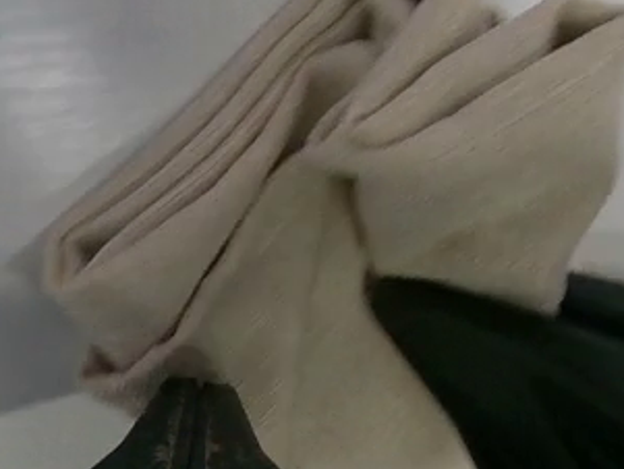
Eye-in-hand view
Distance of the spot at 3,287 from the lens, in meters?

That's 0.126 meters.

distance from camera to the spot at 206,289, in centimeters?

About 13.5 centimeters from the camera.

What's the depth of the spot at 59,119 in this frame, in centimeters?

It's about 11.8 centimeters away.

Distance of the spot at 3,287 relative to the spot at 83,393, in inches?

approx 1.2 inches

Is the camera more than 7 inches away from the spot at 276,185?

No

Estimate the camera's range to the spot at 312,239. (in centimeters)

14.4 centimeters, roughly.

